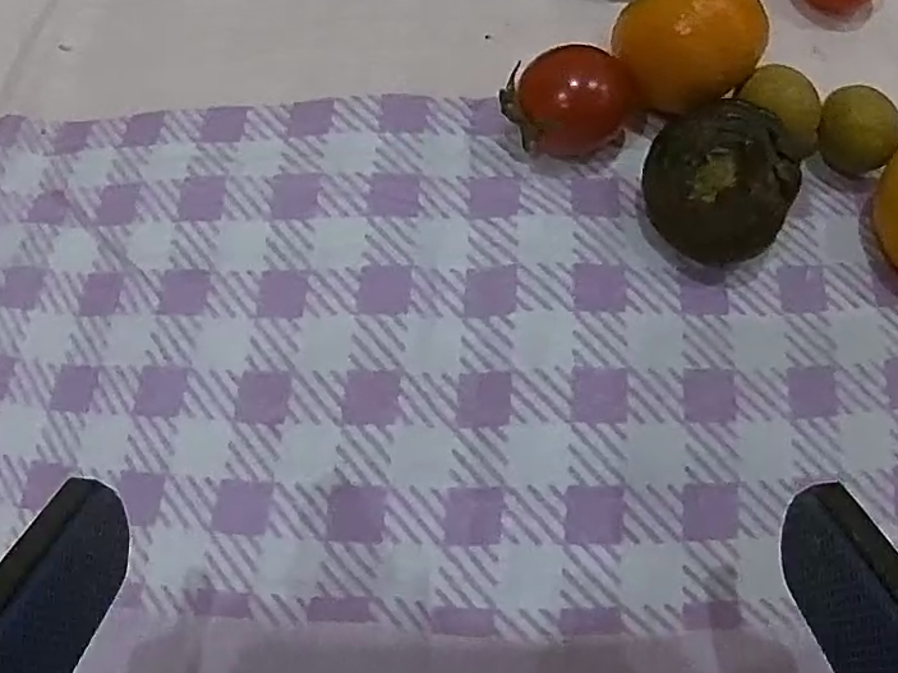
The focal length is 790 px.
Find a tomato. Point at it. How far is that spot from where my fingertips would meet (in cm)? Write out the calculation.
Where the fingertips would meet: at (455, 461), depth ≈ 13.1 cm
Tomato: at (574, 97), depth ≈ 18.5 cm
Forward = object depth - fingertip depth = 18.5 - 13.1 = 5.4 cm
Right of the fingertips ≈ 2.8 cm
Down from the fingertips ≈ -7.3 cm
Distance = √(forward² + right² + down²) = √(5.4² + 2.8² + (-7.3)²) = 9.5 cm
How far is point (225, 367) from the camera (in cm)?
18.0
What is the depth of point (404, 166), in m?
0.20
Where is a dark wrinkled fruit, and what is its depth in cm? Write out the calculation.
Location: (722, 179)
Opposite edges: (688, 112), (752, 256)
Size in the image = √((752 - 688)² + (256 - 112)²) = 158 px
True size ≈ 3.7 cm
Distance from the camera = focal length × true size / size in the image = 790 × 3.7 / 158 = 18.5 cm
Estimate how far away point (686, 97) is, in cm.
18.8
